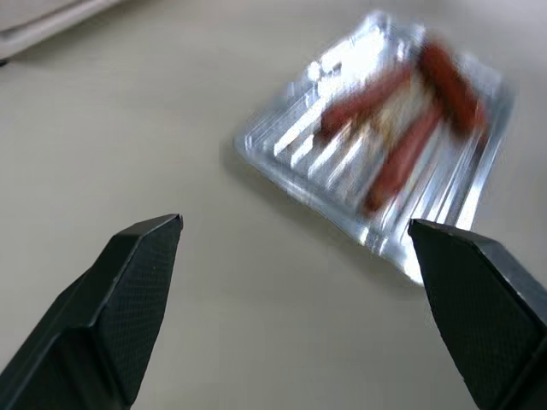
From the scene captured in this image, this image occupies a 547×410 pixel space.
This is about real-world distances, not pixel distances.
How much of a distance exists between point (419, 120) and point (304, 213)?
0.121 m

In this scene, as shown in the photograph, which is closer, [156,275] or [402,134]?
[156,275]

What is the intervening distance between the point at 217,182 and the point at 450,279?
0.433 ft

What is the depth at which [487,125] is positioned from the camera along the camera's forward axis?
0.249 meters

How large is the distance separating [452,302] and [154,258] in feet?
0.231

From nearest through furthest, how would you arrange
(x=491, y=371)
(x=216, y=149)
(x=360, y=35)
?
(x=491, y=371)
(x=216, y=149)
(x=360, y=35)

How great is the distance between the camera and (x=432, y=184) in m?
0.214

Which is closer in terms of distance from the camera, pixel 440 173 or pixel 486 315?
pixel 486 315

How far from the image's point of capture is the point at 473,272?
0.233ft

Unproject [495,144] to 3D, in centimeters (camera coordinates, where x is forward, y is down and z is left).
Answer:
(24.0, -4.4, -16.0)

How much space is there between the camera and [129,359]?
66 millimetres

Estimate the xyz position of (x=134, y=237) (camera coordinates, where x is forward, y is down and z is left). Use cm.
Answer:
(7.3, 0.7, 3.0)

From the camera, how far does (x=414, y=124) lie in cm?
23.8

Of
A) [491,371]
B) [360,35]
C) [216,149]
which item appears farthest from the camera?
[360,35]

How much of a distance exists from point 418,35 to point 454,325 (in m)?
0.294

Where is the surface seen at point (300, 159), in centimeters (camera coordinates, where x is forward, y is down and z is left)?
(20.6, -2.9, -1.7)

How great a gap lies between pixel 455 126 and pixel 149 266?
0.805 feet

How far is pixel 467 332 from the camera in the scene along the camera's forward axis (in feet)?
0.237

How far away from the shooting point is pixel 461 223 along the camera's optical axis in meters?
0.201

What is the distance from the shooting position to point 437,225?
0.093 metres

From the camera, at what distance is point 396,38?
0.944 feet

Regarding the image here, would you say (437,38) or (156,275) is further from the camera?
(437,38)

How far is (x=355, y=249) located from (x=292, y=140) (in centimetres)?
7.9
